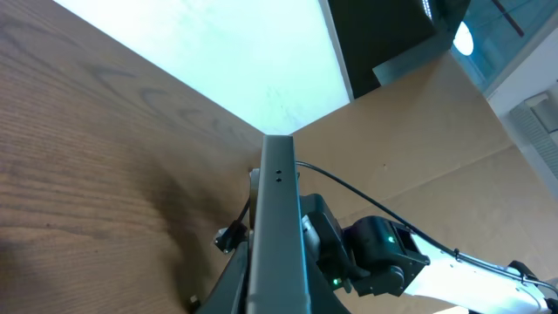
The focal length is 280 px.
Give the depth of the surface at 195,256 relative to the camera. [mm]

It's about 439 millimeters away.

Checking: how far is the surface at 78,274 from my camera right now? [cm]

Approximately 27.3 centimeters.

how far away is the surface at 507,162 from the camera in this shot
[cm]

I'd estimate 90.6 centimeters.

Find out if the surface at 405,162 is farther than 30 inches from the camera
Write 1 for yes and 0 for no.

1

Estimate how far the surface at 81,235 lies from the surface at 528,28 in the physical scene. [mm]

Estimated: 3151 millimeters.

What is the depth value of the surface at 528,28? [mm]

The depth is 2257 millimeters.

